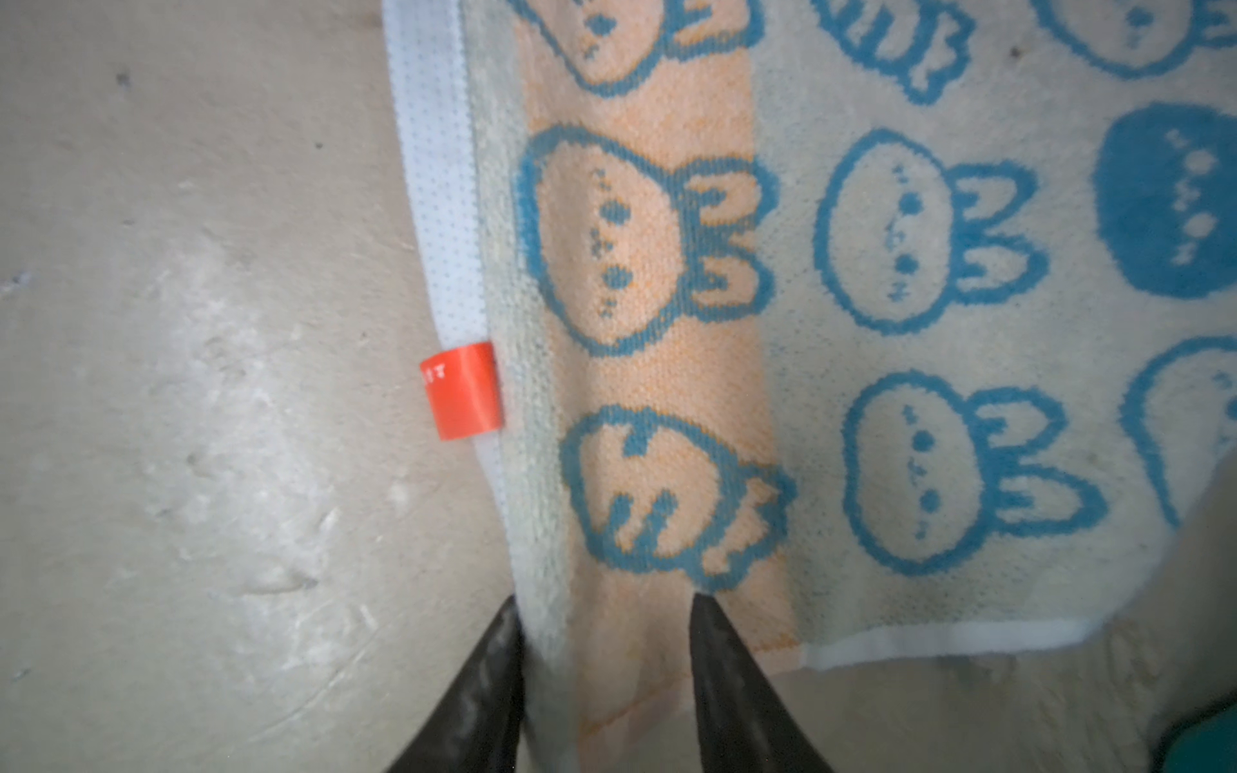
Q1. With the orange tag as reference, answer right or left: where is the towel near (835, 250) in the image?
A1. right

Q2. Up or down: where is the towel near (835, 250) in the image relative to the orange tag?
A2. up

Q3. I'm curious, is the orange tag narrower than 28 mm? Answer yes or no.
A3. yes

